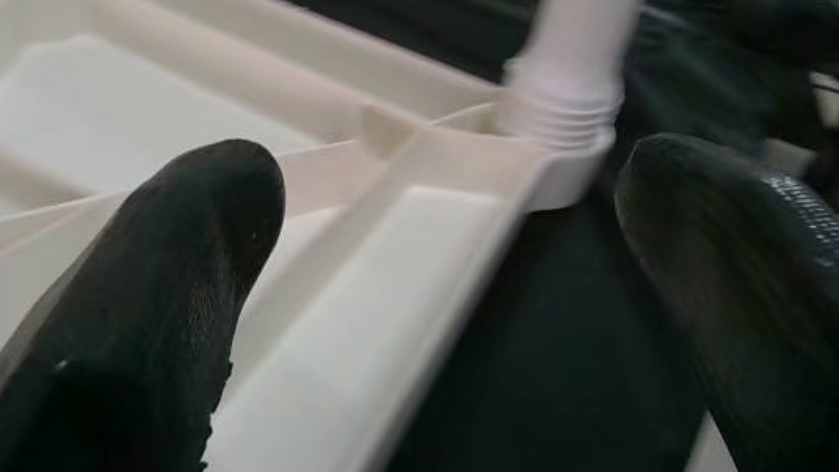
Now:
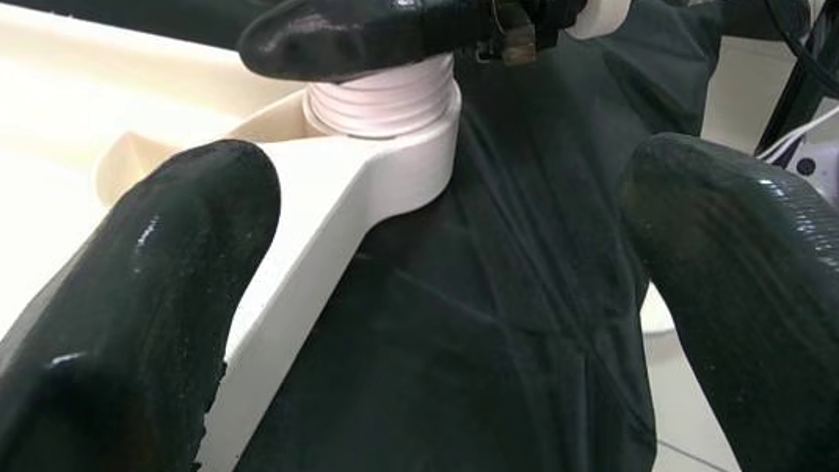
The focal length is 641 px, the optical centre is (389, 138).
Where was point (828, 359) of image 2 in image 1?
on the gripper
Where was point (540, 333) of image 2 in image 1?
hidden
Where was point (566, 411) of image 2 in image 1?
hidden
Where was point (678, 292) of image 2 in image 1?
on the gripper
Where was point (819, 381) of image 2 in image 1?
on the gripper
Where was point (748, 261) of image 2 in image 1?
on the gripper
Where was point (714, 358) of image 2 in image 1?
on the gripper
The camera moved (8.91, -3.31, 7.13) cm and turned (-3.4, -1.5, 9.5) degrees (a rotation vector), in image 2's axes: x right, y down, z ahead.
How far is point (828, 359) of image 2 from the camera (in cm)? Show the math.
Same point in image 1: it moves with the camera, so can't triangulate
Depth ≈ 6.0 cm
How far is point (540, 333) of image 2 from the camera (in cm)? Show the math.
Same point in image 1: hidden, so can't triangulate
Depth ≈ 20.5 cm
